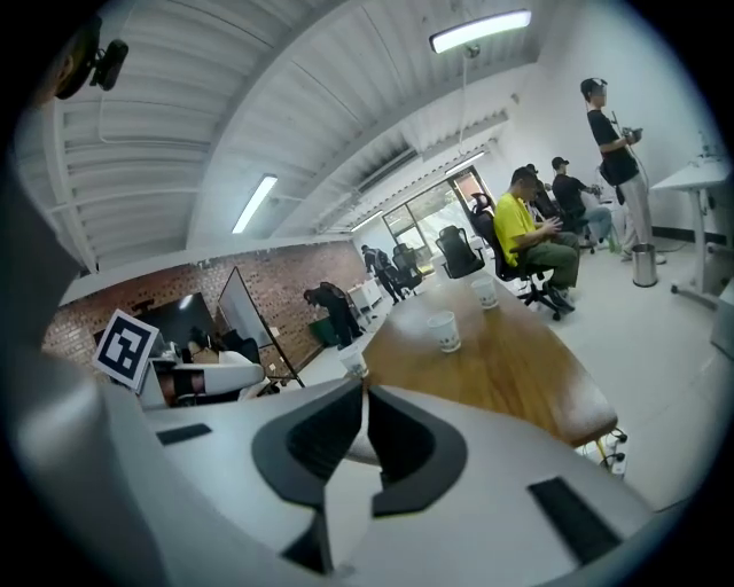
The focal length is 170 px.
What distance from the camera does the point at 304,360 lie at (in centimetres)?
305.4

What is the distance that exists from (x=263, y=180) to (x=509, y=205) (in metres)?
2.46

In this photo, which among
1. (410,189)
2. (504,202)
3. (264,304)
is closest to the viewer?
(504,202)

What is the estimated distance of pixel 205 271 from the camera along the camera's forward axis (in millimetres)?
2188

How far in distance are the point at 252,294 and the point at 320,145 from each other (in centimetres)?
265.1

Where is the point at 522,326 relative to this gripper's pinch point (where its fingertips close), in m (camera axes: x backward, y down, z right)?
(-0.235, 0.035, 0.400)

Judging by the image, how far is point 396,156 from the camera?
122.61 inches

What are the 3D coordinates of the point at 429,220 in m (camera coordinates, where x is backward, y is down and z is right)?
(-5.000, -2.195, 1.996)

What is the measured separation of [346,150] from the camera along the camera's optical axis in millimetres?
2235

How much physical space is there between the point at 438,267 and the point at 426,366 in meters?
4.35

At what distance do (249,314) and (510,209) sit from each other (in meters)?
2.71

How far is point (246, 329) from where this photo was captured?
6.237 ft

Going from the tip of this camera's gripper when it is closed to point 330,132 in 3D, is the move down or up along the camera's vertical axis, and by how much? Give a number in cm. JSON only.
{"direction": "up", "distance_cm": 223.0}

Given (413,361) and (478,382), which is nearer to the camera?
(478,382)

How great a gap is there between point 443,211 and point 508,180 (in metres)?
2.08

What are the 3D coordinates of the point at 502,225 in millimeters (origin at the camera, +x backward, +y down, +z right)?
(-1173, -550, 1147)

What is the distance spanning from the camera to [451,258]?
257.1 cm

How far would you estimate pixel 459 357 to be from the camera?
1.257ft

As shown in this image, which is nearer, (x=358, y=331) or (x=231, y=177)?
(x=231, y=177)

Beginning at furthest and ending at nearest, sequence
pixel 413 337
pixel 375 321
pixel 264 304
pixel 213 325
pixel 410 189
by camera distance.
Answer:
pixel 410 189 > pixel 375 321 > pixel 264 304 > pixel 213 325 > pixel 413 337

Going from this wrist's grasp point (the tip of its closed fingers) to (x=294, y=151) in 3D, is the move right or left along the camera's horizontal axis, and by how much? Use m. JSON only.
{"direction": "left", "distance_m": 0.972}

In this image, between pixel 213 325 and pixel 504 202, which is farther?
pixel 213 325

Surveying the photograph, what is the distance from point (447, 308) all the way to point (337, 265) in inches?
180.20

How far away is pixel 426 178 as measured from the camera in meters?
4.44

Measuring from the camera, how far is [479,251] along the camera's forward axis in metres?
2.23

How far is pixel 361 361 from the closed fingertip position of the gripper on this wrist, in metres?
0.42

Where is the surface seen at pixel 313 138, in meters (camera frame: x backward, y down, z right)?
(-1.831, -2.060, -0.694)
